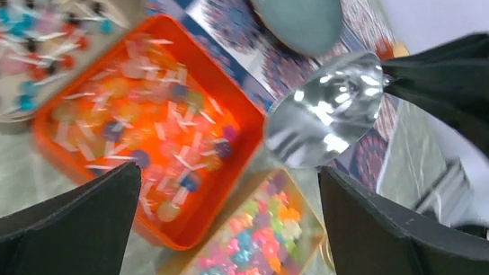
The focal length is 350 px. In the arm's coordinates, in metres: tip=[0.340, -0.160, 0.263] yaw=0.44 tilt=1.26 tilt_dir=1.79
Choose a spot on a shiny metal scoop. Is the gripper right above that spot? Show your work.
Shiny metal scoop: at (327, 112)
Spot straight below the gripper: (98, 210)
Offset right in the image ~ 0.088 m
Offset up in the image ~ 0.054 m
Image right, in the arm's axes = (cos(yaw), sin(yaw)) = (cos(0.44), sin(0.44)) = (0.905, 0.426)
Image up, in the arm's axes = (-sin(yaw), cos(yaw)) = (-0.426, 0.905)
Move = offset right * image right + offset up * image up = 0.088 * (0.905, 0.426) + 0.054 * (-0.426, 0.905) = (0.057, 0.086) m
New position = tip + move = (0.340, -0.160) + (0.057, 0.086) = (0.397, -0.074) m
Length of the move = sqrt(0.057**2 + 0.086**2) = 0.103 m
Lined up (within 0.02 m)? 0.103 >= 0.02, so no
